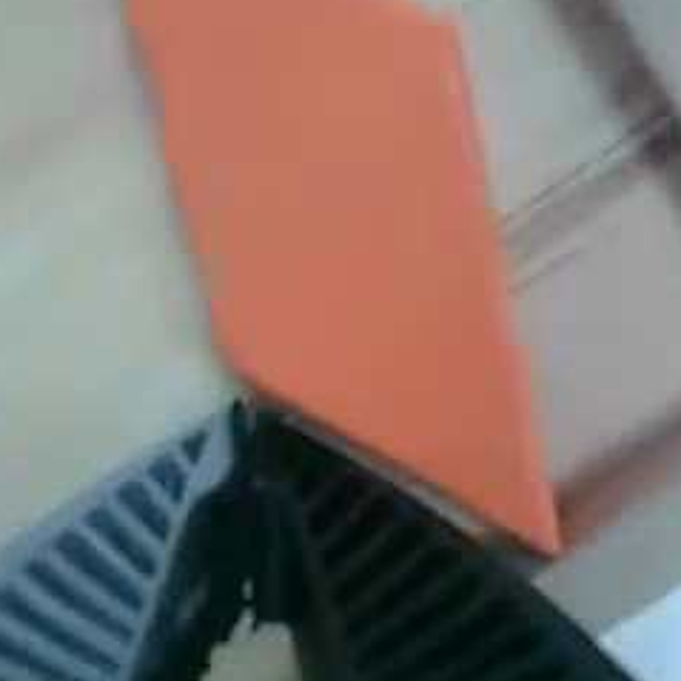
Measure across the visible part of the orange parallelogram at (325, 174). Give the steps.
Real span ≈ 2.6 cm
Edge pixels: (180, 211), (479, 136)
Span in the image = √((479 - 180)² + (211 - 136)²) = 308 px
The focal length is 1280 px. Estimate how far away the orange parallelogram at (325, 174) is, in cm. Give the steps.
Depth = focal length · real span / span in the image = 1280 · 2.6 / 308 = 10.8 cm
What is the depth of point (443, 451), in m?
0.12
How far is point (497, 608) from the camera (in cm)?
9.7
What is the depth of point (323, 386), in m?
0.11
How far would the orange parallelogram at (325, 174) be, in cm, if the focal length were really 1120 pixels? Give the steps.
Depth = focal length · real span / span in the image = 1120 · 2.6 / 308 = 9.5 cm
